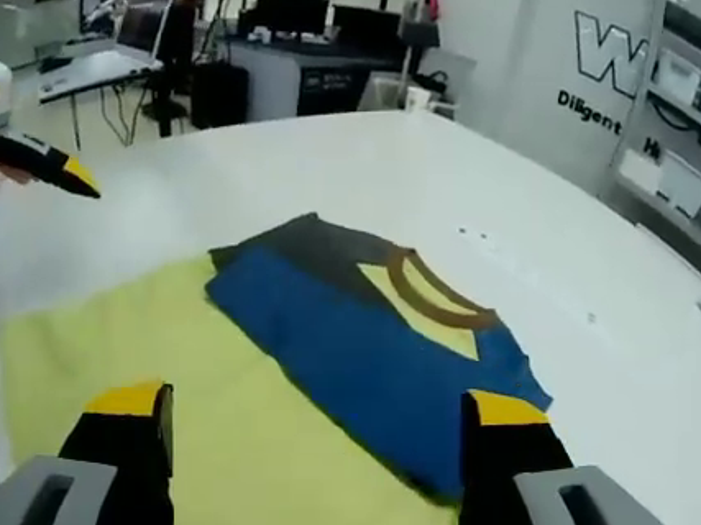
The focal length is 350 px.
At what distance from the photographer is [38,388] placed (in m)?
0.18

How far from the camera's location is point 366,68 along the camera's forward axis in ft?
7.20

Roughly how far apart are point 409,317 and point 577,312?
25.2 cm

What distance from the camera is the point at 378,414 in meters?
0.24

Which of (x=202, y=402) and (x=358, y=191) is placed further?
(x=358, y=191)

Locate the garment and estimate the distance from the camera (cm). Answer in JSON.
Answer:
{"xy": [375, 332], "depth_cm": 30.5}

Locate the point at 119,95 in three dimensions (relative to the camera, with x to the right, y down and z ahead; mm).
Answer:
(-2568, -1848, 2926)

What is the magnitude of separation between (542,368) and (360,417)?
0.20m

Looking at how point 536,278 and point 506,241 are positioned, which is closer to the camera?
point 536,278

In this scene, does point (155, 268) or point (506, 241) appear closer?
point (155, 268)

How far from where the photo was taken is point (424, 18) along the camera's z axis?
6.692 ft

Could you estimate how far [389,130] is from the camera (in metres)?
0.79

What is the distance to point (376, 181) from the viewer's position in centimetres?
55.2

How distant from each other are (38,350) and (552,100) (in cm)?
276.7

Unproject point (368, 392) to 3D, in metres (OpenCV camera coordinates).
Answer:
(0.016, 0.101, 0.256)

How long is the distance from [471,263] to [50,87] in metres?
0.77

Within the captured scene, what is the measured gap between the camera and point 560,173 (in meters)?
2.15

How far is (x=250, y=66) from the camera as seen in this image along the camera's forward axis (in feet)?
7.10
